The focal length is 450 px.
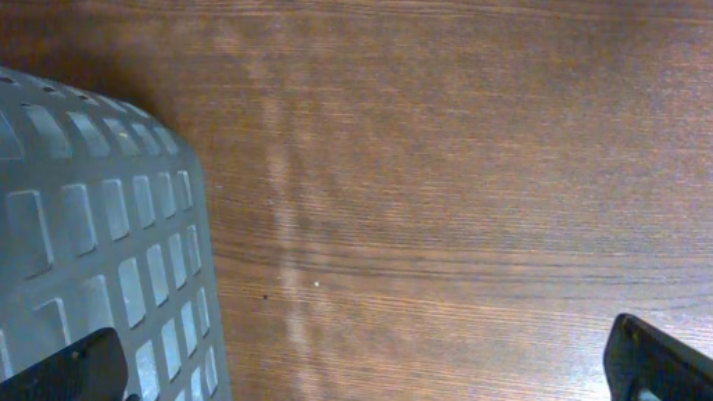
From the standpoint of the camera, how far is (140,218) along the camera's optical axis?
204 mm

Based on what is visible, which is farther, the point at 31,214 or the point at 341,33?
the point at 341,33

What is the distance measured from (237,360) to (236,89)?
0.617 ft

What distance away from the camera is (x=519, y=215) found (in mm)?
281

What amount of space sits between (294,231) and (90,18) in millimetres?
199

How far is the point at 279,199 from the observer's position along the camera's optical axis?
299 mm

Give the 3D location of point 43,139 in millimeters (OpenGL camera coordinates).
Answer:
(-106, 21, -150)

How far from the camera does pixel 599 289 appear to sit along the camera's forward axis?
281 millimetres

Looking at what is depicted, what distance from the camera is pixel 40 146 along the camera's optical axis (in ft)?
0.482

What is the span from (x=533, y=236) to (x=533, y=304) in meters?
0.044

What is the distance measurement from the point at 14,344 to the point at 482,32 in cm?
26.4

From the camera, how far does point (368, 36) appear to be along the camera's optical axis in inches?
10.91

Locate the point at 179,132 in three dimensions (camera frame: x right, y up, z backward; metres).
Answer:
(-0.119, 0.046, -0.301)

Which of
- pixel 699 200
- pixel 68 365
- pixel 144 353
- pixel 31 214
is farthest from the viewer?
pixel 699 200

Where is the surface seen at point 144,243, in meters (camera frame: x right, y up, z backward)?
(-0.096, -0.019, -0.204)

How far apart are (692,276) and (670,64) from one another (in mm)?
128

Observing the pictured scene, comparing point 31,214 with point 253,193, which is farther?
point 253,193

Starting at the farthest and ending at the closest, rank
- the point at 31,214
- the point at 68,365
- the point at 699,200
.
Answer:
the point at 699,200, the point at 31,214, the point at 68,365

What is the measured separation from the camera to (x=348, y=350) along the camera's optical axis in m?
0.309

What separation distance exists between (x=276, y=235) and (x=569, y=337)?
0.201m

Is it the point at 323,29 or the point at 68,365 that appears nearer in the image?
the point at 68,365

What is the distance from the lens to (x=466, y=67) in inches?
10.72

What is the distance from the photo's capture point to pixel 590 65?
10.35 inches
